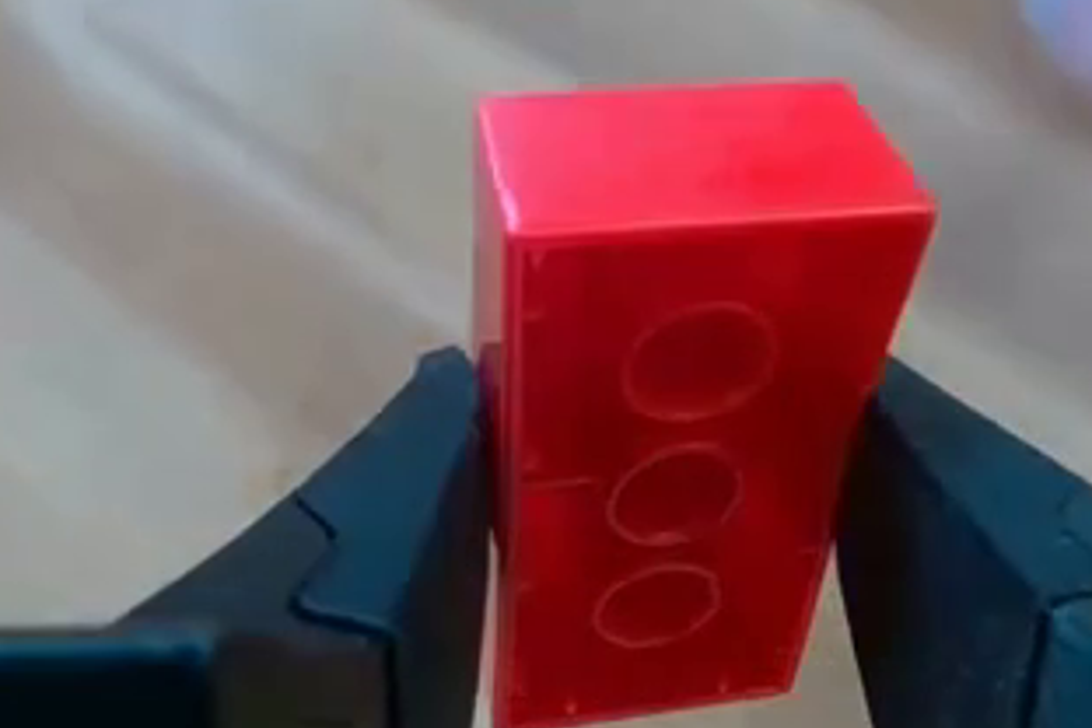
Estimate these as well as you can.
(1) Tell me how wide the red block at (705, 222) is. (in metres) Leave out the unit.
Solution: 0.029
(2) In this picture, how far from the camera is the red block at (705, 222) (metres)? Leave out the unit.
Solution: 0.078
